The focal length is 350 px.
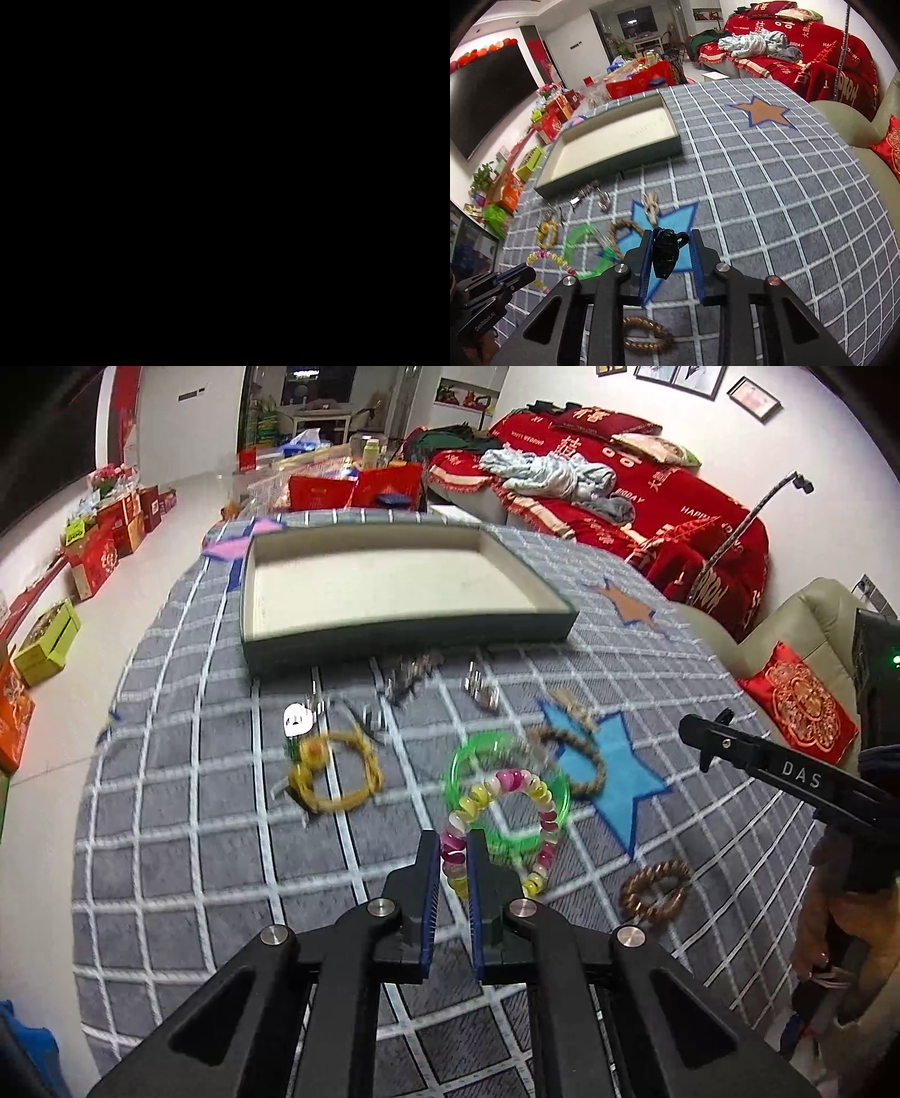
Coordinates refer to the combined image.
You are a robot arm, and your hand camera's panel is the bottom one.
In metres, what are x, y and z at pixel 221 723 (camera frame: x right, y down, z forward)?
(-0.148, -0.018, 0.185)

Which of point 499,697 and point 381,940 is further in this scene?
point 499,697

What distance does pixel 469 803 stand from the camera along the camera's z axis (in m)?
0.131

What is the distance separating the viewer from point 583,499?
126.8 cm

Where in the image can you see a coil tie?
[655, 889]

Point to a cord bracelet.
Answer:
[337, 777]

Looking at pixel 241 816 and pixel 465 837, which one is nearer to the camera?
pixel 465 837

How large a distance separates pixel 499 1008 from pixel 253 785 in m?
0.174

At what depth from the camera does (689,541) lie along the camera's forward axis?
83.3 centimetres

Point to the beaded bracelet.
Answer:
(503, 823)

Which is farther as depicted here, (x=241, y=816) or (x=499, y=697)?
(x=499, y=697)

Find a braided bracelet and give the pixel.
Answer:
(580,755)

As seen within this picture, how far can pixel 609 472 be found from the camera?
1.292m

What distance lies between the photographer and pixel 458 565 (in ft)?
1.196

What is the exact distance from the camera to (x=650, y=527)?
1239mm

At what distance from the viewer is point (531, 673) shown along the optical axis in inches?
10.95

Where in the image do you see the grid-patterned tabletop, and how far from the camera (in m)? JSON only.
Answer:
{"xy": [185, 816], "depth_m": 0.148}

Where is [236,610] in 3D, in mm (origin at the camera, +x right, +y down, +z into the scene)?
(-195, -127, 248)

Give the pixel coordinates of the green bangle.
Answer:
(505, 795)

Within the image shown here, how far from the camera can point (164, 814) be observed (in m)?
0.144

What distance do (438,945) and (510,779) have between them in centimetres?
8.7

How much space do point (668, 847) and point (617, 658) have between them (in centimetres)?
21.2

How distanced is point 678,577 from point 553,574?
28.01 inches
